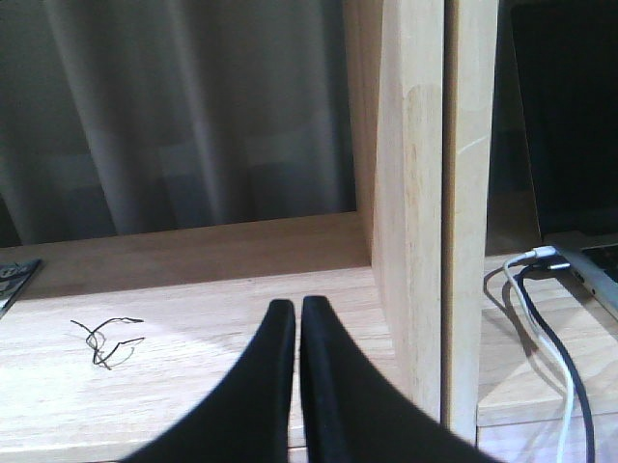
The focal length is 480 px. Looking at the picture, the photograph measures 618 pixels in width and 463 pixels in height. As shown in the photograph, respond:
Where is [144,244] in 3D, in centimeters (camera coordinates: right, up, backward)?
(-18.1, -3.9, -56.6)

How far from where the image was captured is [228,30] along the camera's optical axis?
1.850 feet

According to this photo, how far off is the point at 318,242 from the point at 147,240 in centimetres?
21.3

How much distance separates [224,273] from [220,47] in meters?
0.276

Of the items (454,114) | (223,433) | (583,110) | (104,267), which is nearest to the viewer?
(223,433)

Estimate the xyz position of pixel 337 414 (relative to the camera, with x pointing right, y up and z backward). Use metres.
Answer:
(0.006, -0.029, -0.069)

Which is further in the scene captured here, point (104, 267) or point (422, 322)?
point (104, 267)

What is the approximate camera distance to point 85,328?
16.54 inches

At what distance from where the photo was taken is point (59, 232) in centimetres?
66.2

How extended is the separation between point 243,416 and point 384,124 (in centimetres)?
23.5

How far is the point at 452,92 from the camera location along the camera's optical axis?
0.219 m

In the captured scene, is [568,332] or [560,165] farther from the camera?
[560,165]

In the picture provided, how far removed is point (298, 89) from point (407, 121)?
15.59 inches

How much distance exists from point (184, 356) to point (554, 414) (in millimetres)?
255

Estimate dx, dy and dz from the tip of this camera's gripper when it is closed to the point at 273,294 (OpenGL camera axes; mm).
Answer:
(-22, -44, -306)

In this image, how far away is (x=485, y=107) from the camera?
0.725 feet

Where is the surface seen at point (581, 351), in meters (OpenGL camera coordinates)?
(0.192, -0.095, -0.328)

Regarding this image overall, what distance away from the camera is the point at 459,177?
23.2cm

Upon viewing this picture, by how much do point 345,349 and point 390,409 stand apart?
0.020 m

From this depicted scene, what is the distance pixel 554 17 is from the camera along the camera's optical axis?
0.447m

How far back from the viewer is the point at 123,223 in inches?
24.75

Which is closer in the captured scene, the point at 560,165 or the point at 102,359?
the point at 102,359

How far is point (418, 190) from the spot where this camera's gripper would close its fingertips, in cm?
13.4

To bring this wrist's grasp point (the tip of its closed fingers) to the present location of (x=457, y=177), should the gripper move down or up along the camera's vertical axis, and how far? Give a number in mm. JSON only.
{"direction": "up", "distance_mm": 47}

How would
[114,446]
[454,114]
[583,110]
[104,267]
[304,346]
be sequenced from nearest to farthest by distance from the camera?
1. [304,346]
2. [454,114]
3. [114,446]
4. [583,110]
5. [104,267]

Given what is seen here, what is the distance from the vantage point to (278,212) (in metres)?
0.658

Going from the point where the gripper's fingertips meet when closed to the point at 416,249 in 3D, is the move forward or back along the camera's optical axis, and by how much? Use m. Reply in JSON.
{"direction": "forward", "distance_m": 0.126}
